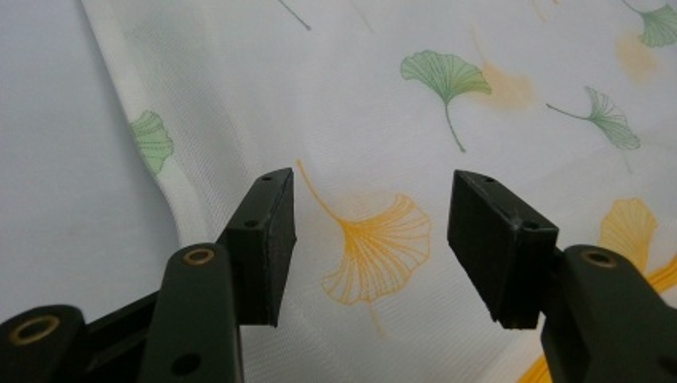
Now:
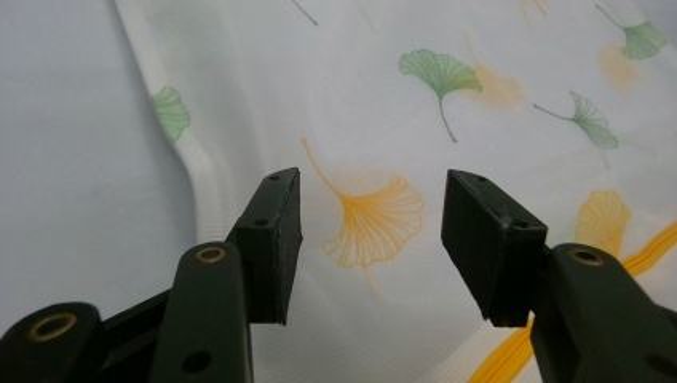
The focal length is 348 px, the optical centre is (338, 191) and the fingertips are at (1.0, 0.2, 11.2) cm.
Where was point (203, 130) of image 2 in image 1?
[186, 152]
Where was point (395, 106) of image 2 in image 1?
[397, 115]
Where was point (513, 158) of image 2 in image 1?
[527, 166]
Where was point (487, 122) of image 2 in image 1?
[498, 127]
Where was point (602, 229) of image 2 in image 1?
[627, 241]
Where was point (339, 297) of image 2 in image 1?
[341, 339]
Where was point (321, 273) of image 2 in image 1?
[320, 314]
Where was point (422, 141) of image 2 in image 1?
[428, 153]
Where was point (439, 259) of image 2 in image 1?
[453, 287]
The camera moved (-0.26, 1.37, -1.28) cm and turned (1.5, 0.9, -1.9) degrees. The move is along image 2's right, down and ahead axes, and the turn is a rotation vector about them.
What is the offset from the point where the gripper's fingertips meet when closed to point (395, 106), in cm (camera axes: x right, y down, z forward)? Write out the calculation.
In image 1: (397, 115)
Lens distortion: small
With the camera's turn undone = (397, 115) rotated by (-1.5, -0.9, 1.9) degrees = (393, 127)
Disparity in y = 127 - 106 = 21 px
Pixels from centre = 127 - 191 = -64 px
Depth = (focal length · move down - pixels from centre · move ahead) / disparity = (348 · 1.37 - (-64) · (-1.28)) / 21 = (476.76 - 81.92) / 21 = 394.84 / 21 = 18.8 cm
Right of the camera = (x - centre x) · depth / focal length = (395 - 338) · 18.8 / 348 = 3.1 cm
Down from the camera = (y - centre y) · depth / focal length = (106 - 191) · 18.8 / 348 = -4.6 cm
Offset = (right, down, depth) - fingertips = (3.1, -4.6, 18.8) - (1.0, 0.2, 11.2) = (2.1, -4.8, 7.6) cm
Between the fingers? no
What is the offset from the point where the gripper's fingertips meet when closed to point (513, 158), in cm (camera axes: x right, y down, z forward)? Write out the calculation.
In image 1: (527, 166)
Lens distortion: small
With the camera's turn undone = (527, 166) rotated by (-1.5, -0.9, 1.9) degrees = (520, 181)
Disparity in y = 181 - 158 = 23 px
Pixels from centre = 181 - 191 = -10 px
Depth = (focal length · move down - pixels from centre · move ahead) / disparity = (348 · 1.37 - (-10) · (-1.28)) / 23 = (476.76 - 12.8) / 23 = 463.96 / 23 = 20.2 cm
Right of the camera = (x - centre x) · depth / focal length = (513 - 338) · 20.2 / 348 = 10.2 cm
Down from the camera = (y - centre y) · depth / focal length = (158 - 191) · 20.2 / 348 = -1.9 cm
Offset = (right, down, depth) - fingertips = (10.2, -1.9, 20.2) - (1.0, 0.2, 11.2) = (9.2, -2.1, 9.0) cm
Between the fingers? no
